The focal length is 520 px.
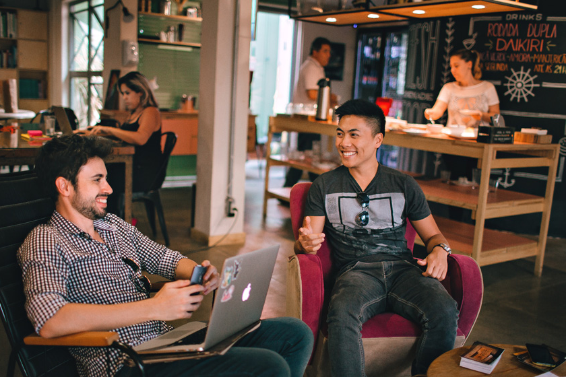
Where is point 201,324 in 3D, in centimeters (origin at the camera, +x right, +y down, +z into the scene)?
(-28, 46, 176)

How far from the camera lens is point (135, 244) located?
6.23 ft

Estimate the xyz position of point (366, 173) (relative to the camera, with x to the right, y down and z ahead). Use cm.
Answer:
(38, -7, 241)

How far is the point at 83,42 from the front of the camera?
826 cm

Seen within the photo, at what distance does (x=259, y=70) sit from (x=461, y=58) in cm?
508

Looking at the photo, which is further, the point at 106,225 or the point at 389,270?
the point at 389,270

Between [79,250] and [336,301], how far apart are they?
0.98 meters

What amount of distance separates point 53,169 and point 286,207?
442cm

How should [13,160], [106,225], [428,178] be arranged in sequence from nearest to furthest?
[106,225]
[13,160]
[428,178]

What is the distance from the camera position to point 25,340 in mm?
1436

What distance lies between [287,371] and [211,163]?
285cm

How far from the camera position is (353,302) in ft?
6.68

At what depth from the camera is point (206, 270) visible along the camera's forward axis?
5.59 ft

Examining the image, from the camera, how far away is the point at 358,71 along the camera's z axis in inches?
352

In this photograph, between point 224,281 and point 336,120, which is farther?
point 336,120

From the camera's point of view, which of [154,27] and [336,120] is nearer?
[336,120]

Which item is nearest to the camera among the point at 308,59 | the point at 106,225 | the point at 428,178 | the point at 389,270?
the point at 106,225

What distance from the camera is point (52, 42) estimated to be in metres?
8.32

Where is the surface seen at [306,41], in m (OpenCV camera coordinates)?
(0.38, -2.40, 8.57)

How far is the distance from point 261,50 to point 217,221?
5.37 m

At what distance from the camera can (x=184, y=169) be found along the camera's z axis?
7.17 m

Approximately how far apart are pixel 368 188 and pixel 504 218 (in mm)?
3761

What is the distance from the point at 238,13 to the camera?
409cm
